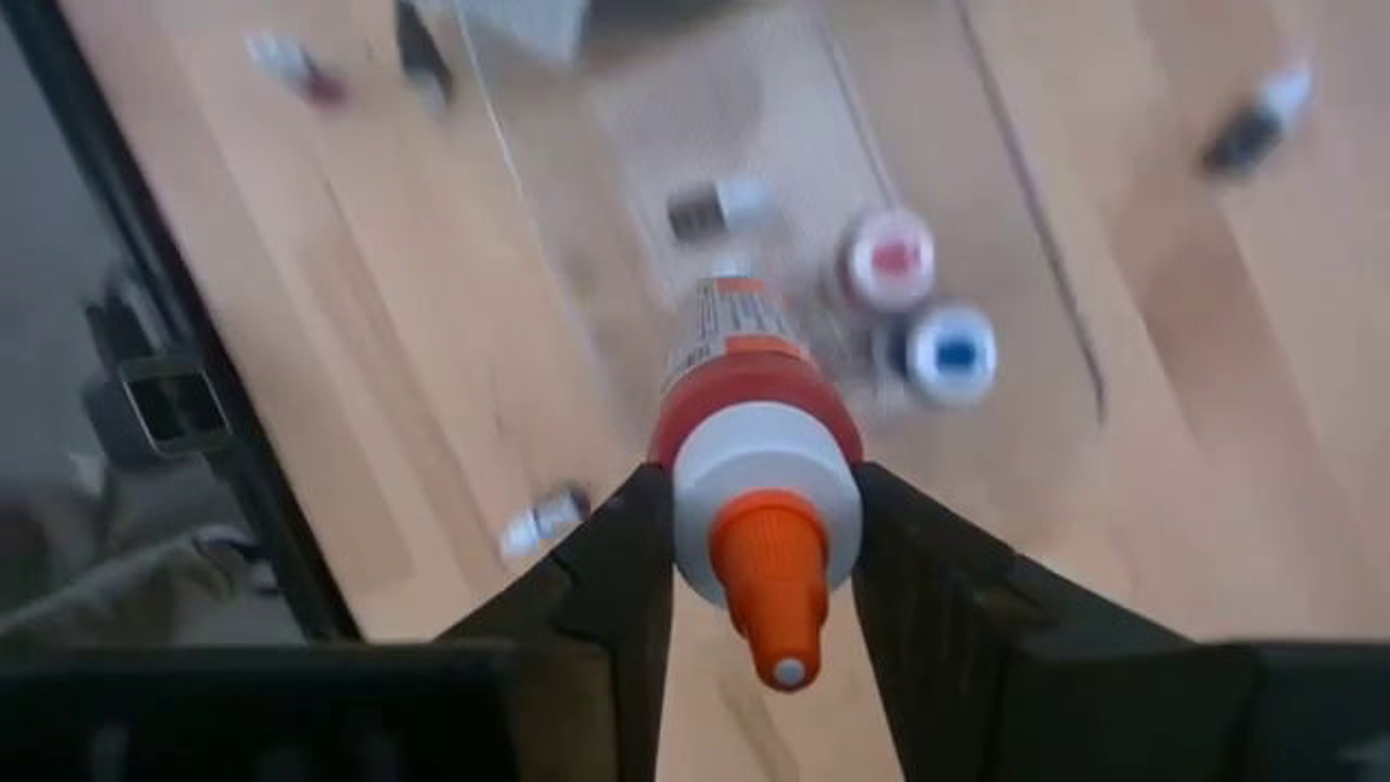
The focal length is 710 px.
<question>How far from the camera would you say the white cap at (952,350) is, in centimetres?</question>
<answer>The distance from the camera to the white cap at (952,350) is 23.3 centimetres.</answer>
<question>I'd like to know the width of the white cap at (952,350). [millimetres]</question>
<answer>In reality, the white cap at (952,350) is 28 millimetres wide.</answer>
